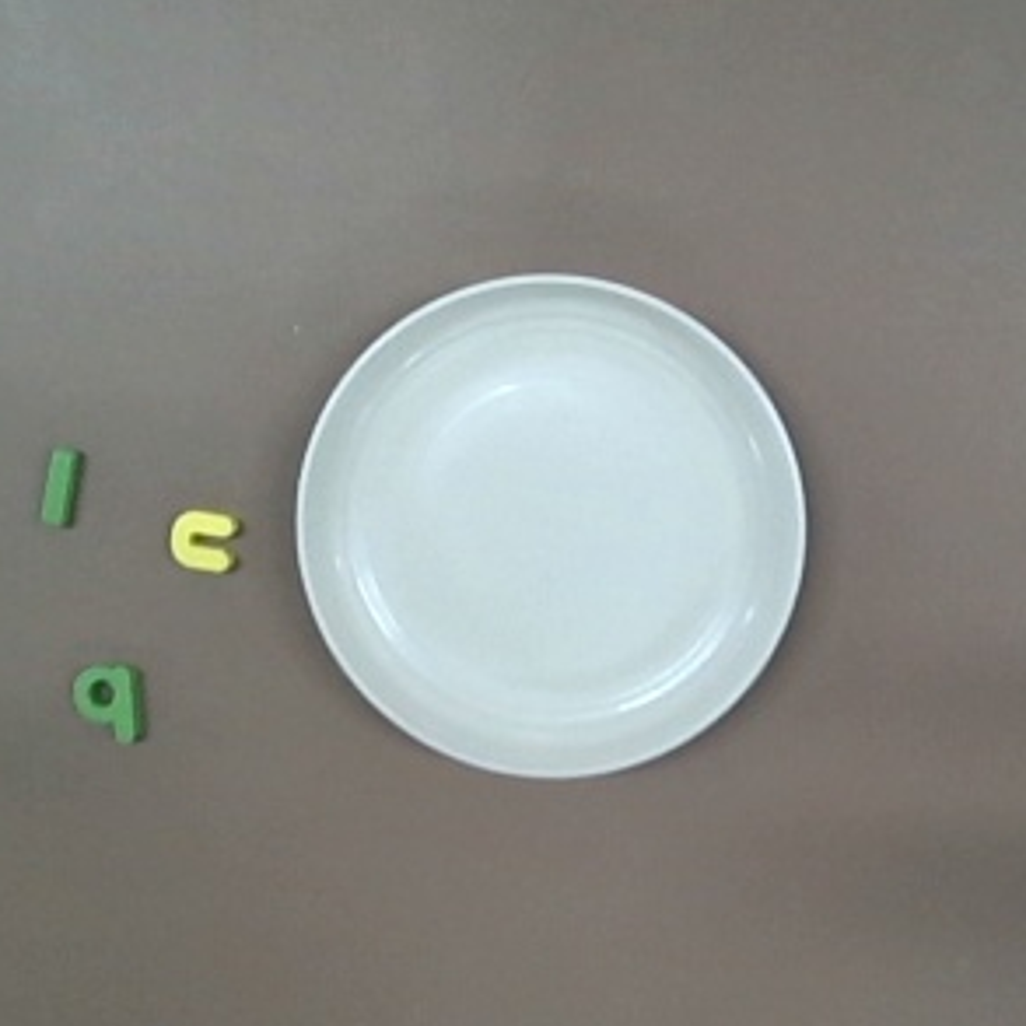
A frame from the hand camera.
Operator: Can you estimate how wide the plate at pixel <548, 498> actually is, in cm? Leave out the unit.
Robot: 19.7
